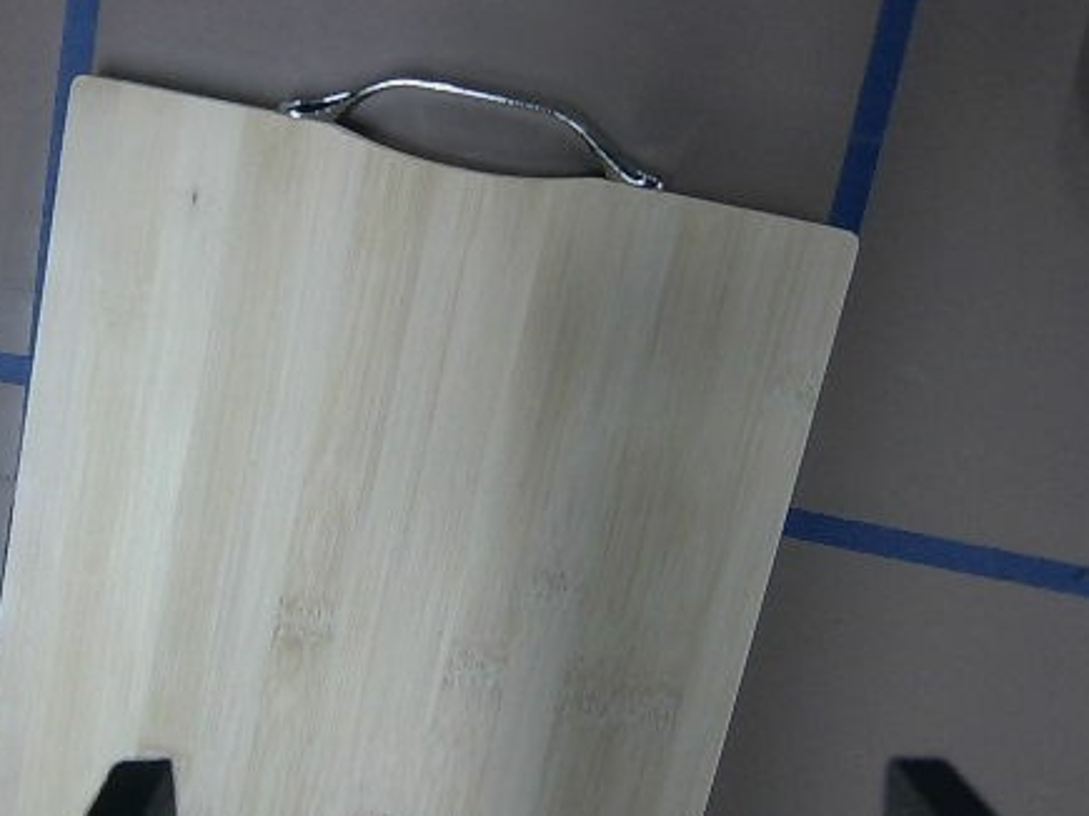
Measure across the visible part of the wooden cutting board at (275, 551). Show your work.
Actual span: about 24.1 cm
Edges: (15, 498), (748, 649)
Span in pixels = sqrt((748 - 15)^2 + (649 - 498)^2) = 748 px
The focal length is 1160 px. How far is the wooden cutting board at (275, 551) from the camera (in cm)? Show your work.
Distance from the camera = focal length * actual span / span in pixels = 1160 * 24.1 / 748 = 37.4 cm
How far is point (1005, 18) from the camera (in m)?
0.339
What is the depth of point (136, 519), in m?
0.375
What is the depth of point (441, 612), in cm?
37.2
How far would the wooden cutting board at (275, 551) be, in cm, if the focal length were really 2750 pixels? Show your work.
Distance from the camera = focal length * actual span / span in pixels = 2750 * 24.1 / 748 = 88.6 cm
